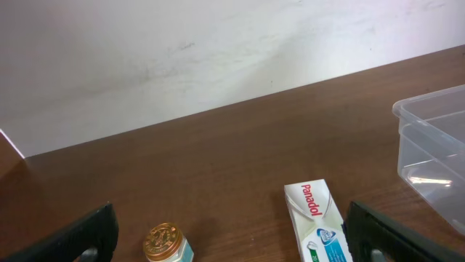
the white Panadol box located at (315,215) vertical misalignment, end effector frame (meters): 0.118 down
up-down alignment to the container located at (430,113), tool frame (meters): 0.030 down
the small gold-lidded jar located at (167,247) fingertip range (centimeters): 16.9
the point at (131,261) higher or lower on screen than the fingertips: lower
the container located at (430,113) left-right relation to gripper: right
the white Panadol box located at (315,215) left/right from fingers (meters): 0.088 to the right
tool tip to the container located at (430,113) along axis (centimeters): 18.8
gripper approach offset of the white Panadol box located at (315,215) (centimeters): 11.5
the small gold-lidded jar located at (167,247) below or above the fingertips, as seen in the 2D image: below
